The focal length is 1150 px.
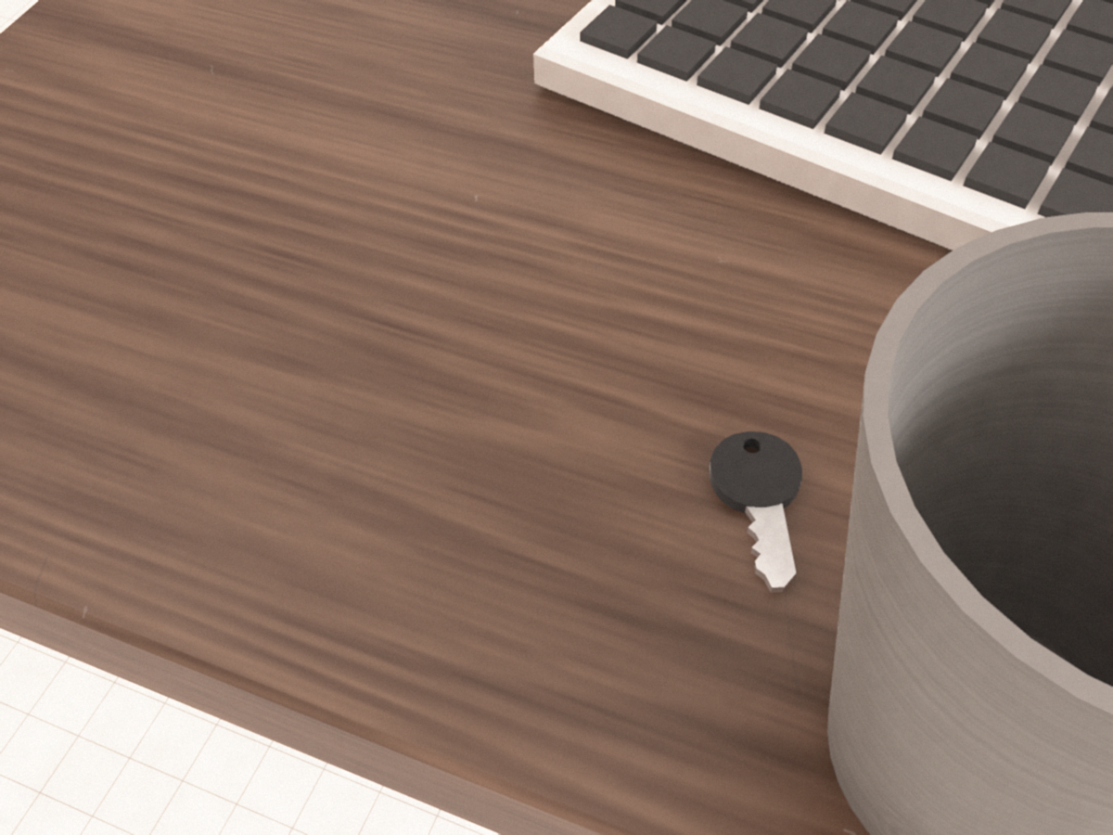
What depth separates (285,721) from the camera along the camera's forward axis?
0.758ft

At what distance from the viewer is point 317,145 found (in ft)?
1.057

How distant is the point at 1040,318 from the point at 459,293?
152 mm

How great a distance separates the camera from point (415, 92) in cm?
33.6

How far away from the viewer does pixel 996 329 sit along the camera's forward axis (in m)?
0.169

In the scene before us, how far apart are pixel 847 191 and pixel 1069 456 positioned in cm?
12.4

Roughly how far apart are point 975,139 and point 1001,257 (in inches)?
5.89

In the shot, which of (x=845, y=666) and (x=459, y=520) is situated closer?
(x=845, y=666)

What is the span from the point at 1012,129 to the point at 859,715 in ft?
0.596

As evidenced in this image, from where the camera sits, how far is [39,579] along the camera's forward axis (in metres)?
0.239

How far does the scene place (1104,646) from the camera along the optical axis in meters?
0.211

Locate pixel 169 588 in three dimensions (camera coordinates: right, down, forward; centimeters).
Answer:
(-8.0, 3.5, 23.8)

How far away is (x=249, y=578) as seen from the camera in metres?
0.239

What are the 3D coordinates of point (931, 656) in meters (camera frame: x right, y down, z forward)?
(0.045, 0.029, 0.138)

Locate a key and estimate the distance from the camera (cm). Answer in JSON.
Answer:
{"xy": [761, 496], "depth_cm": 24.5}

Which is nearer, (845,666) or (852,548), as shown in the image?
(852,548)

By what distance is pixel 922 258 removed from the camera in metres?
0.291

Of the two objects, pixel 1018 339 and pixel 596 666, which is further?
pixel 596 666
